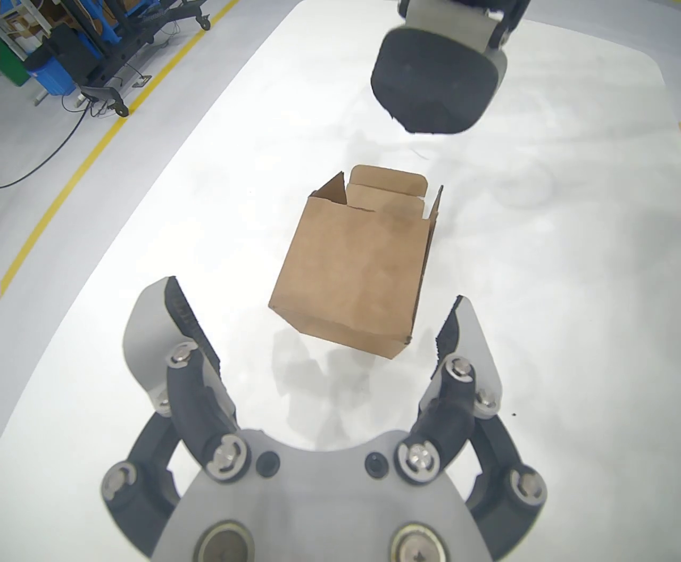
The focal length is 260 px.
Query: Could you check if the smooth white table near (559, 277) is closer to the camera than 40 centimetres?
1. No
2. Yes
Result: 2. Yes
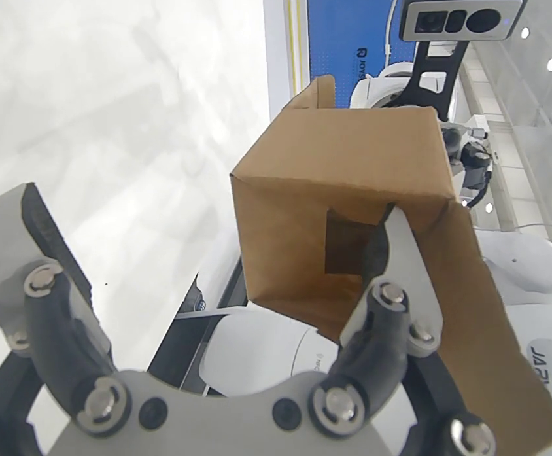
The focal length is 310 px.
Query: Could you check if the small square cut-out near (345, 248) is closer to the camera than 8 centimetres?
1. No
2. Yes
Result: 1. No
